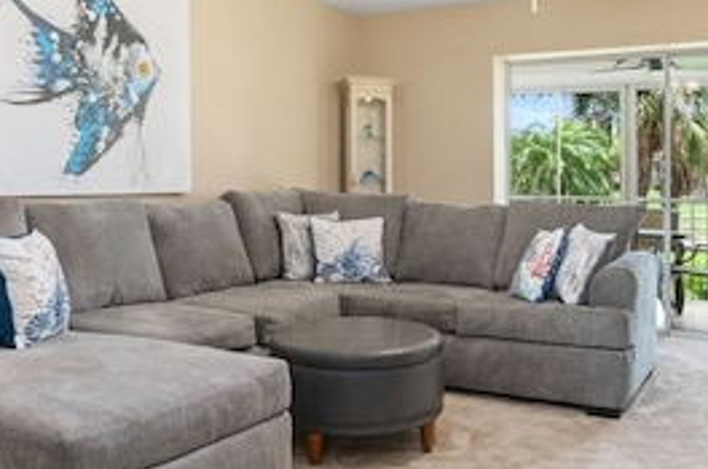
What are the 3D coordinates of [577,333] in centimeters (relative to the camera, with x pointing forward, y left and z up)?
(361, -110, -48)

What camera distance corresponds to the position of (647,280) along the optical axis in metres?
3.91

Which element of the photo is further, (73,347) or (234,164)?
(234,164)

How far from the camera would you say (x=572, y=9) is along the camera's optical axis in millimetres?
5267

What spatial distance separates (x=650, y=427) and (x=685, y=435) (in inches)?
6.4

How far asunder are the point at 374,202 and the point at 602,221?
151 cm

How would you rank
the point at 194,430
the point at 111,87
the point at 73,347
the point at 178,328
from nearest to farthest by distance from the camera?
1. the point at 194,430
2. the point at 73,347
3. the point at 178,328
4. the point at 111,87

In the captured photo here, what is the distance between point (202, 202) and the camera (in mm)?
4779

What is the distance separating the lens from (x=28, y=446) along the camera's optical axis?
203 cm

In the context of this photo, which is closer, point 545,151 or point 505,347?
point 505,347

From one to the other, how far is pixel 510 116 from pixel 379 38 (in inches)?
49.9

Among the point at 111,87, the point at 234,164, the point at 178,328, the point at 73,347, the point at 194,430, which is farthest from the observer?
the point at 234,164

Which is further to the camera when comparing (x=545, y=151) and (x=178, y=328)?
(x=545, y=151)

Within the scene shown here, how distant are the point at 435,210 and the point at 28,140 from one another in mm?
2335

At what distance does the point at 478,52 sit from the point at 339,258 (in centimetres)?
216

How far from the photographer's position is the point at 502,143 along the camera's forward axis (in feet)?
18.9

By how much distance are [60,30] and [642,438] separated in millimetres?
3352

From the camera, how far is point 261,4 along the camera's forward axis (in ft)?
17.0

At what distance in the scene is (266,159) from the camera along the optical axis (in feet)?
17.5

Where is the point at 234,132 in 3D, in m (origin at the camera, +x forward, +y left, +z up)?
(5.04, 0.76, 0.68)

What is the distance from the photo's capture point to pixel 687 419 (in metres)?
3.49

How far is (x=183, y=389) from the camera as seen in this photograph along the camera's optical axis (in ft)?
7.64

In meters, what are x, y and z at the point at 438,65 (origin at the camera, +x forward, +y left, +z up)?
(5.86, -0.69, 1.35)
